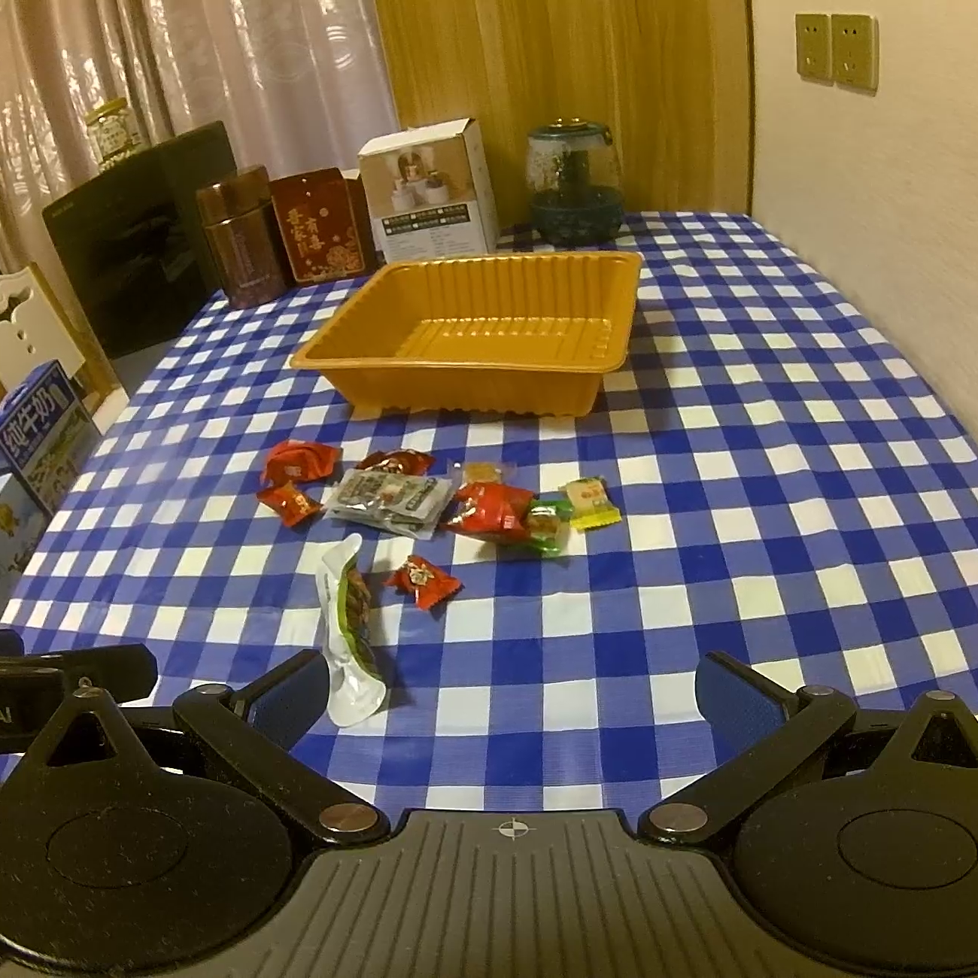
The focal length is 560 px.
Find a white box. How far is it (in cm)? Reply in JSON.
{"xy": [428, 185], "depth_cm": 59.0}
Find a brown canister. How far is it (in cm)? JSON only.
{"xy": [235, 208], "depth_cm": 61.1}
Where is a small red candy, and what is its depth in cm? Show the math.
Position in the image: (420, 578)
Endpoints: (400, 567), (445, 598)
Apparent span = √((445 - 400)² + (598 - 567)²) = 55 px
Real span ≈ 3.3 cm
Depth = focal length · real span / apparent span = 560 · 3.3 / 55 = 33.6 cm
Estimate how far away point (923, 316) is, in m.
0.399
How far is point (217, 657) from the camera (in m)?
0.321
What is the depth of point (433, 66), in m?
0.574
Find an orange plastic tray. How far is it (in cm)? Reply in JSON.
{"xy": [528, 334], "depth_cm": 53.5}
